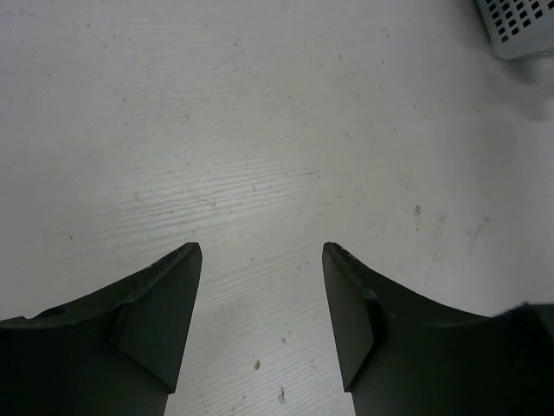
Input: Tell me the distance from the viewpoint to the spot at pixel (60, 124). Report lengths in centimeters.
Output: 20
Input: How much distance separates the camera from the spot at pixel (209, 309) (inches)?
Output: 9
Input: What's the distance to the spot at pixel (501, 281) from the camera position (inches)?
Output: 14
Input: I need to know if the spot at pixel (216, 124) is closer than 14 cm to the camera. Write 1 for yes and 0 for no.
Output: 0
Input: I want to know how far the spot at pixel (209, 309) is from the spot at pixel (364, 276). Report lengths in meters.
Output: 0.14
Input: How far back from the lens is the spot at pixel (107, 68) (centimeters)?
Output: 22
